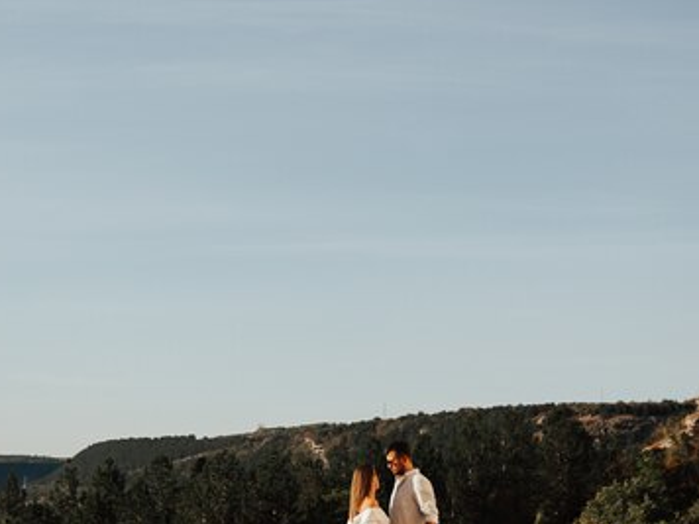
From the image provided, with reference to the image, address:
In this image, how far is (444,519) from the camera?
49.4 metres

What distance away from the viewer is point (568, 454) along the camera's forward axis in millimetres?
51999

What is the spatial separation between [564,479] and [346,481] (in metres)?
9.65

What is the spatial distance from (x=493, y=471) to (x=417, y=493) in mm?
42929

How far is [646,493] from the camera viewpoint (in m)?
43.4

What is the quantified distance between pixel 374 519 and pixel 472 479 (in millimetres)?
42439

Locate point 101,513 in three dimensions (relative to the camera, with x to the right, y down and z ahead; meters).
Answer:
(-10.64, 10.79, 50.98)

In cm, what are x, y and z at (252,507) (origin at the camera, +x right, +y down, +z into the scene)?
(-398, 1008, 4854)

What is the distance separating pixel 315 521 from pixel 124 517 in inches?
303

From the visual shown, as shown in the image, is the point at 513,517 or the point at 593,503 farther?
the point at 513,517

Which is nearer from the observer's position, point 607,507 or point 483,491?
point 607,507

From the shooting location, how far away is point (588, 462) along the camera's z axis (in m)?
52.4

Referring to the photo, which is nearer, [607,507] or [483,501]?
[607,507]

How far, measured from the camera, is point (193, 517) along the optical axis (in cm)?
4782

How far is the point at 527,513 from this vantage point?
50807mm

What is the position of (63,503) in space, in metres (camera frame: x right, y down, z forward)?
(-13.10, 11.10, 54.65)

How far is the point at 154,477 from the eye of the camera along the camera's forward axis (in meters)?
61.0

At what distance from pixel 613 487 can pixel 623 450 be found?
16876mm

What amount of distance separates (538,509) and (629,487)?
693 cm

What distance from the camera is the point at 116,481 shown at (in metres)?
55.1

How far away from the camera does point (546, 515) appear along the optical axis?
1963 inches
